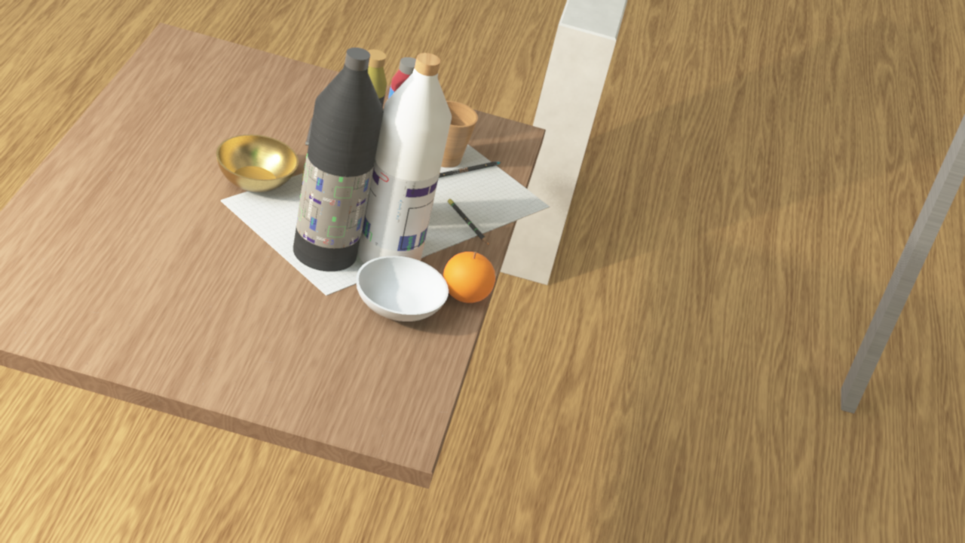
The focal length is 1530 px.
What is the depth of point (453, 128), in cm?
225.6
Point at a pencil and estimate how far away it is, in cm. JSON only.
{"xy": [467, 220], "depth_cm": 220.0}
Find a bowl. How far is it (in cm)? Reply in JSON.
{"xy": [256, 162], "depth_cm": 220.8}
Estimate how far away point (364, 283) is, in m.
2.023
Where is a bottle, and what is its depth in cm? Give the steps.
Pixel: (338, 167)
Edges: (307, 153), (373, 164)
Span in the image = sqrt((373 - 307)**2 + (164 - 153)**2) = 67 px
Real span ~ 8.6 cm
Depth = focal length * real span / span in the image = 1530 * 8.6 / 67 = 196.4 cm
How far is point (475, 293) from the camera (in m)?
2.027
